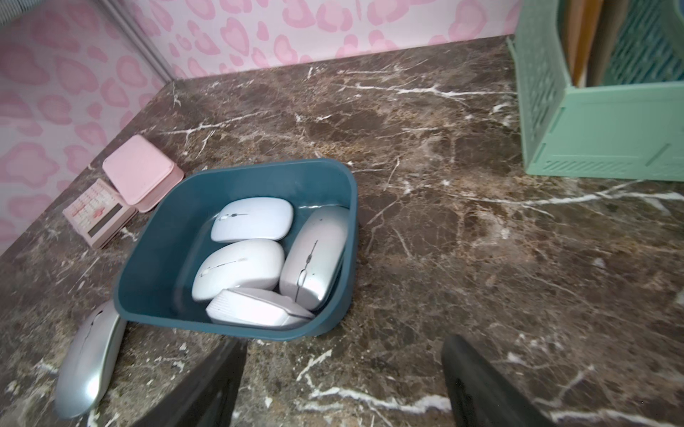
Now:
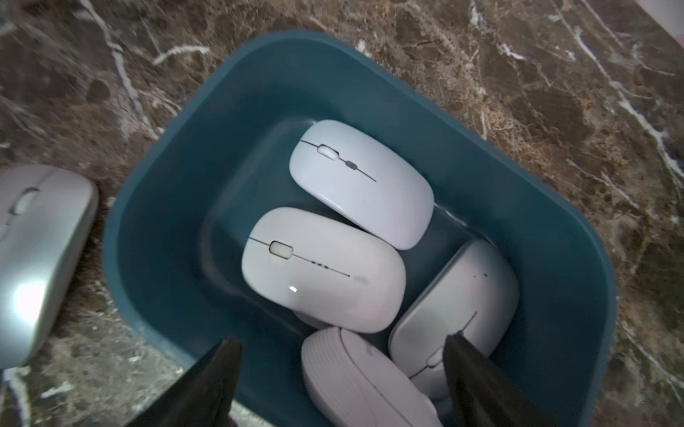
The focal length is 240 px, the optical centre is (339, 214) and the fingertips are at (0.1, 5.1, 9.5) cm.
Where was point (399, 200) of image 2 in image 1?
[263, 215]
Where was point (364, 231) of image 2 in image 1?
[247, 239]
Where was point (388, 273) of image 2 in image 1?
[261, 250]
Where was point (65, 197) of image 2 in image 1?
[111, 310]
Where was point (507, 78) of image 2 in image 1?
[324, 129]
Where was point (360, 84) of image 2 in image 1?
[229, 180]
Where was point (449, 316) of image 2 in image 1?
[303, 252]
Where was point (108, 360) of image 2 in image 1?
[137, 390]
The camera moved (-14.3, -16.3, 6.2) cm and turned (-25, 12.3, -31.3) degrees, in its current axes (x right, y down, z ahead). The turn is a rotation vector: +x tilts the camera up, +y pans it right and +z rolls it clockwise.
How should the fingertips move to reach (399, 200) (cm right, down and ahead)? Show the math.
In image 1: (263, 215)
Lens distortion: small
Without the rotation = (263, 215) rotated by (25, -12.3, 31.3) degrees = (233, 33)
Parallax in y = 33 - 200 = -167 px
Pixels from centre = 33 - 214 = -181 px
Depth = (focal length * move down - pixels from centre * move ahead) / parallax = (240 * (-16.3) - (-181) * 6.2) / (-167) = (-3912 - (-1122.2)) / (-167) = -2789.8 / (-167) = 16.7 cm
Right of the camera = (x - centre x) * depth / focal length = (399 - 339) * 16.7 / 240 = 4.2 cm
Down from the camera = (y - centre y) * depth / focal length = (200 - 214) * 16.7 / 240 = -1.0 cm
From the fingertips = (right, down, depth) - fingertips = (4.2, -1.0, 16.7) - (0.1, 5.1, 9.5) = (4.1, -6.1, 7.2) cm
Would the fingertips close on that exact spot? no
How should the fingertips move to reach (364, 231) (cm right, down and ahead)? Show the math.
In image 1: (247, 239)
Lens distortion: small
Without the rotation = (247, 239) rotated by (25, -12.3, 31.3) degrees = (202, 50)
Parallax in y = 50 - 231 = -181 px
Pixels from centre = 50 - 214 = -164 px
Depth = (focal length * move down - pixels from centre * move ahead) / parallax = (240 * (-16.3) - (-164) * 6.2) / (-181) = (-3912 - (-1016.8)) / (-181) = -2895.2 / (-181) = 16.0 cm
Right of the camera = (x - centre x) * depth / focal length = (364 - 339) * 16.0 / 240 = 1.7 cm
Down from the camera = (y - centre y) * depth / focal length = (231 - 214) * 16.0 / 240 = 1.1 cm
From the fingertips = (right, down, depth) - fingertips = (1.7, 1.1, 16.0) - (0.1, 5.1, 9.5) = (1.6, -4.0, 6.5) cm
Would the fingertips close on that exact spot? no
